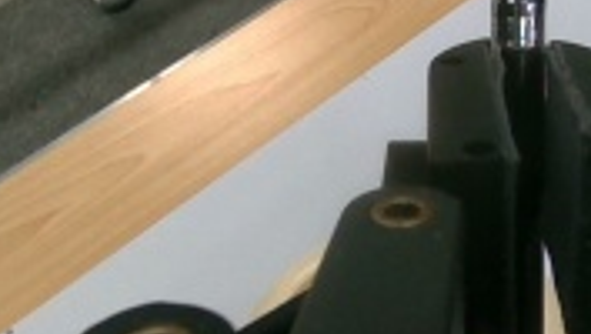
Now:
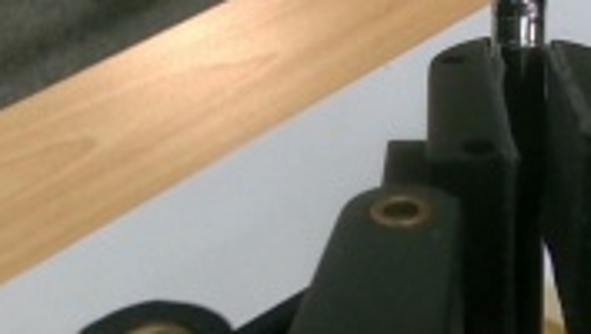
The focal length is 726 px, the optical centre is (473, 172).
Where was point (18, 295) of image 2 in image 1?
[104, 276]
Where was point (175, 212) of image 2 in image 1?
[212, 204]
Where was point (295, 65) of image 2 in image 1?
[294, 79]
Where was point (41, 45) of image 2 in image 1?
[70, 68]
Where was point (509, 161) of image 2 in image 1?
on the gripper
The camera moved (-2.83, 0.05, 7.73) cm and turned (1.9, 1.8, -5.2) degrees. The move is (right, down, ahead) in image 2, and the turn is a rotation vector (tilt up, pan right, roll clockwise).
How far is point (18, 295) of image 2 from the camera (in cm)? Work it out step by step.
Match in image 1: (104, 276)
Lens distortion: small
With the camera's turn undone = (104, 276) rotated by (-1.9, -1.8, 5.2) degrees = (64, 267)
Parallax in x = 64 − 18 = 46 px
Pixels from centre = 64 − 473 = -409 px
Depth = (focal length × move right − pixels from centre × move ahead) ÷ parallax = (726 × (-2.83) − (-409) × 7.73) ÷ 46 = (-2054.58 − (-3161.57)) ÷ 46 = 1106.99 ÷ 46 = 24.1 cm
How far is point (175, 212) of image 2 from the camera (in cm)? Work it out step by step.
Match in image 1: (212, 204)
Lens distortion: small
With the camera's turn undone = (212, 204) rotated by (-1.9, -1.8, 5.2) degrees = (183, 203)
Parallax in y = 203 − 212 = -9 px, too small to triangulate
Estimated depth ≈ 26.1 cm
